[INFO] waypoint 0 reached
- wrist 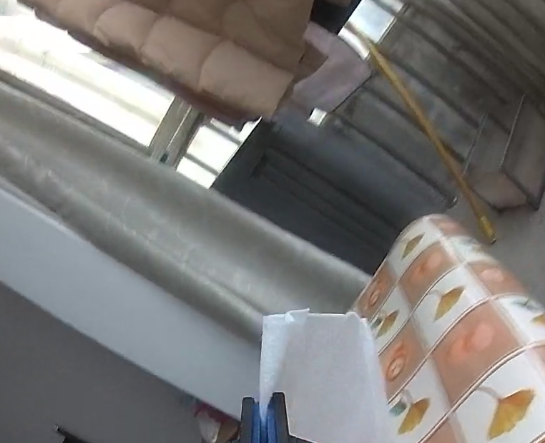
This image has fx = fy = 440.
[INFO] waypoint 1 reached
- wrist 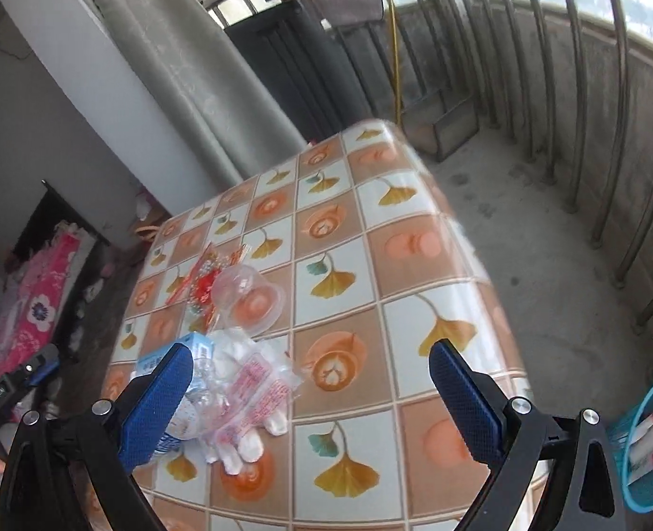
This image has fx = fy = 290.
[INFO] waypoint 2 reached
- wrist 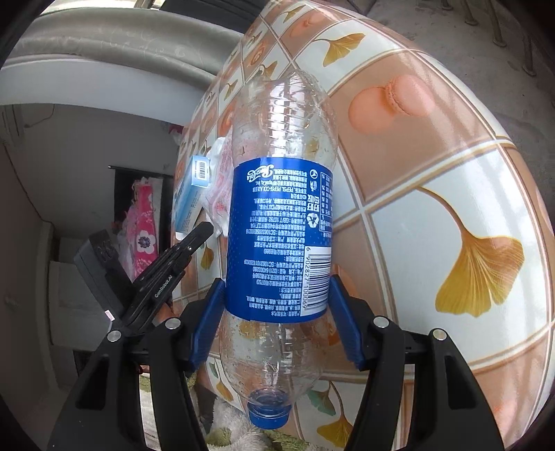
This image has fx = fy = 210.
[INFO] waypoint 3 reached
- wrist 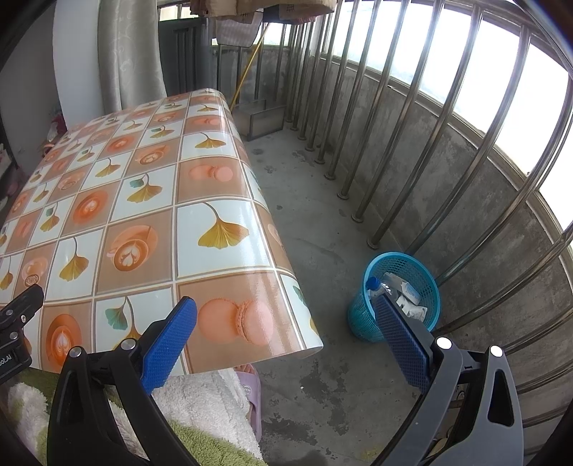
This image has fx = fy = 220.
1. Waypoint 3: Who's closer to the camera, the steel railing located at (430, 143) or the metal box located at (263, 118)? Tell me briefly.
the steel railing
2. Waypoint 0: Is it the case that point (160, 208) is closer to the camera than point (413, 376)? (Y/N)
N.
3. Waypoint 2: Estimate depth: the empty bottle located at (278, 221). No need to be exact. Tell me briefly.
Close to 10 centimeters.
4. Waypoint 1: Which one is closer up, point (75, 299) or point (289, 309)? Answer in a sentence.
The nearer one is point (289, 309).
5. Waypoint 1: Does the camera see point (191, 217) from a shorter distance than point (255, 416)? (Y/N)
N.
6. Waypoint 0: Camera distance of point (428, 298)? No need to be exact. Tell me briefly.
54 centimeters.
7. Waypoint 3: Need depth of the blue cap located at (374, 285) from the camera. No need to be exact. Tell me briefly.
50 centimeters from the camera.
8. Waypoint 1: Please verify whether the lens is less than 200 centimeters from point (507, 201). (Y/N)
Y.
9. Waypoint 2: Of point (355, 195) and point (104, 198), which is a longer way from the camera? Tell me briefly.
Probably point (104, 198).
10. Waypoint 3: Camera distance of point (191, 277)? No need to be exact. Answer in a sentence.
I'd say 18 centimeters.
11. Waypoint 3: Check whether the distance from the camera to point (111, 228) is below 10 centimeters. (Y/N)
N.
